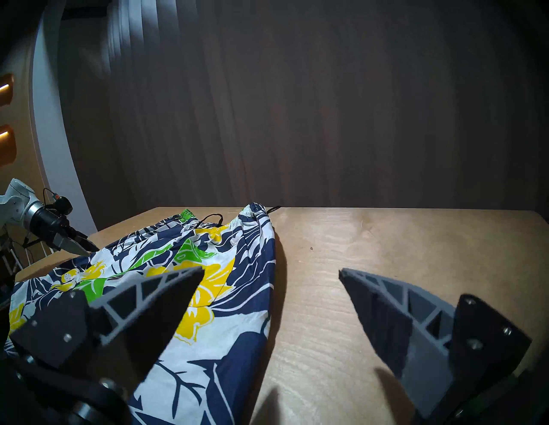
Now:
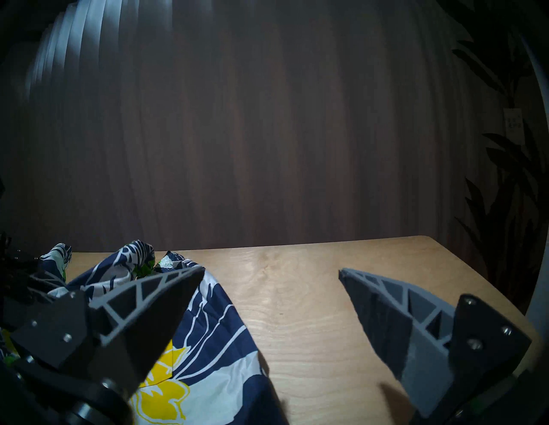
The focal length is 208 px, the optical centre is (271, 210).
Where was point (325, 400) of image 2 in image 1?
hidden
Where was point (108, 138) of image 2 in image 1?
[198, 103]
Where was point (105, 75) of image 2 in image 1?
[188, 40]
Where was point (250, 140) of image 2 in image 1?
[342, 95]
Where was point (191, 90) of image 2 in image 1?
[277, 47]
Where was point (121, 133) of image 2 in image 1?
[210, 97]
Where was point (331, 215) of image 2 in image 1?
[431, 181]
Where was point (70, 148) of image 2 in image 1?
[162, 114]
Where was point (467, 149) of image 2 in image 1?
out of view
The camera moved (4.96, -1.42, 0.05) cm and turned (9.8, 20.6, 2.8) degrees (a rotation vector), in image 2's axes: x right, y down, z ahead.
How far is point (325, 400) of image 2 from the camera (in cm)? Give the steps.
Same point in image 1: hidden, so can't triangulate
Depth ≈ 14.2 cm
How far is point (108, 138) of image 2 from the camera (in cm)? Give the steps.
Same point in image 1: (198, 103)
Lens distortion: too large to triangulate
Depth ≈ 110.1 cm
